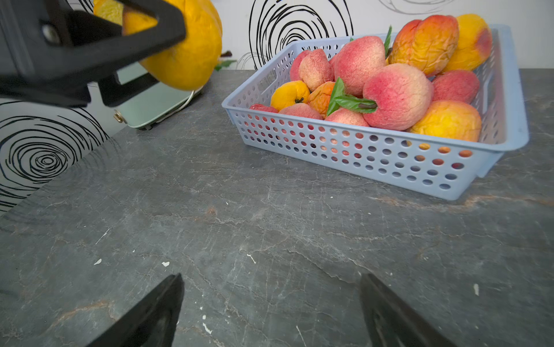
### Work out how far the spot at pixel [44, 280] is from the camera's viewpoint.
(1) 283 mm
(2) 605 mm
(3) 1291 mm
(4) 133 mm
1

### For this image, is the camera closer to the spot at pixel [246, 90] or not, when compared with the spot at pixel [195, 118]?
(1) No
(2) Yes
2

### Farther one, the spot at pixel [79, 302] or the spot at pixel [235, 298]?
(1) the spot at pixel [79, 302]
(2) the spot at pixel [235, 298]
1

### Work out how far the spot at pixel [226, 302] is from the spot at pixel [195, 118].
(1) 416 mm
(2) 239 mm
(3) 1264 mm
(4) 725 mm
1

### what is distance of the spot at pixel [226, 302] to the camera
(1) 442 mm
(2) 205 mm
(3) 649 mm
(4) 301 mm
2

